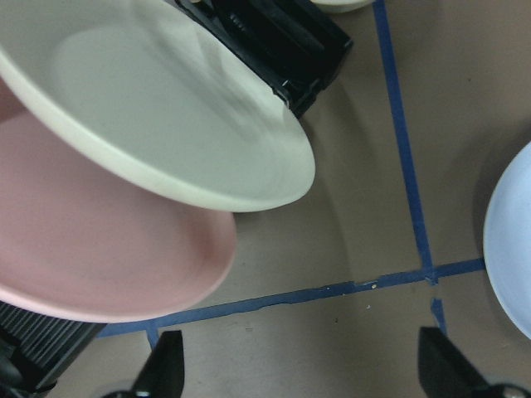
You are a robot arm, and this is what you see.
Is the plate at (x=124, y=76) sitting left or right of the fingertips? It's left for the plate at (x=124, y=76).
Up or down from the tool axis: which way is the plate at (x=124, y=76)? Move the gripper up.
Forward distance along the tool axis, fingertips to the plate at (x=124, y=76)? 1.6 in more.
